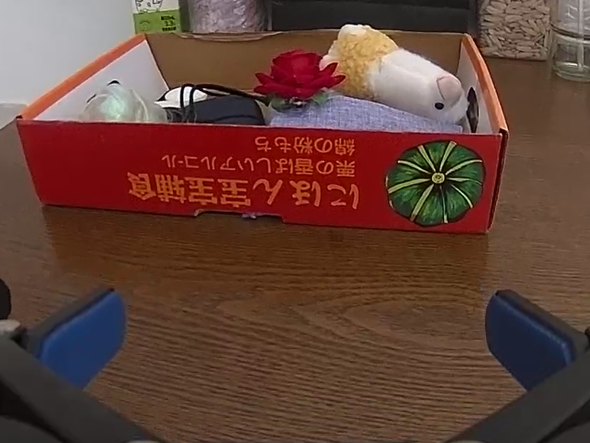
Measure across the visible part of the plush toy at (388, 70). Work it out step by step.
Physical size ≈ 11.3 cm
Edges: (328, 50), (466, 96)
Size in pixels = √((466 − 328)² + (96 − 50)²) = 145 px
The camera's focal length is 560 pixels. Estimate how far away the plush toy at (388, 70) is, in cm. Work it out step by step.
Depth = focal length × physical size ÷ size in pixels = 560 × 11.3 ÷ 145 = 43.6 cm
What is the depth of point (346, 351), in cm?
26.0
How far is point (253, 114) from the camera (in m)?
0.451
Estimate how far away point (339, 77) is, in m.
0.405
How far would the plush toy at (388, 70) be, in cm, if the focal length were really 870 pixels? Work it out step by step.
Depth = focal length × physical size ÷ size in pixels = 870 × 11.3 ÷ 145 = 67.8 cm
